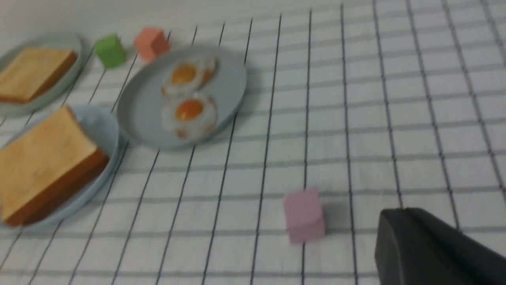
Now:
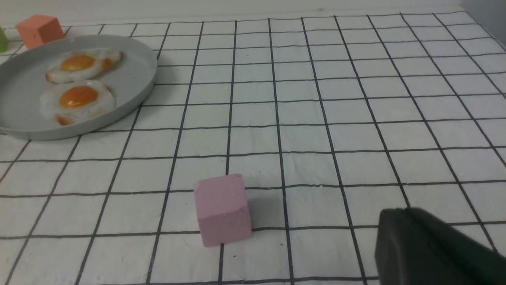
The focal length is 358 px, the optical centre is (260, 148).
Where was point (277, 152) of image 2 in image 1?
[346, 161]
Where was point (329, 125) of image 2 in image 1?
[392, 131]
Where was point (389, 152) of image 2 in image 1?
[443, 158]
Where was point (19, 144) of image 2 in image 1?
[152, 154]
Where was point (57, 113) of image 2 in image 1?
[176, 127]
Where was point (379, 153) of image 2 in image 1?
[434, 160]
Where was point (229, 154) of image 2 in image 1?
[306, 163]
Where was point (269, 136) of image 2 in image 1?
[339, 145]
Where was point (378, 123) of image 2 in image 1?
[437, 126]
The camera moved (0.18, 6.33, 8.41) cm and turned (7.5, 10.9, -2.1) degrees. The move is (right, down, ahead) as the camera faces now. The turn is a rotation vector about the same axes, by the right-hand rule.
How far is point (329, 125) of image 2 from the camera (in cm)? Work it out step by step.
Match in image 1: (392, 131)
Lens distortion: small
With the camera's turn undone = (392, 131) rotated by (-7.5, -10.9, 2.1) degrees = (319, 181)
Parallax in y = 181 − 125 = 56 px
Pixels from centre = 181 − 148 = 33 px
Depth = (focal length × move down − pixels from centre × move ahead) / parallax = (358 × 6.33 − 33 × 8.41) / 56 = (2266.14 − 277.53) / 56 = 1988.61 / 56 = 35.5 cm
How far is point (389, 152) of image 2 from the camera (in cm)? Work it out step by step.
Match in image 1: (443, 158)
Lens distortion: small
With the camera's turn undone = (443, 158) rotated by (-7.5, -10.9, 2.1) degrees = (364, 208)
Parallax in y = 208 − 152 = 56 px
Pixels from centre = 208 − 148 = 60 px
Depth = (focal length × move down − pixels from centre × move ahead) / parallax = (358 × 6.33 − 60 × 8.41) / 56 = (2266.14 − 504.6) / 56 = 1761.54 / 56 = 31.5 cm
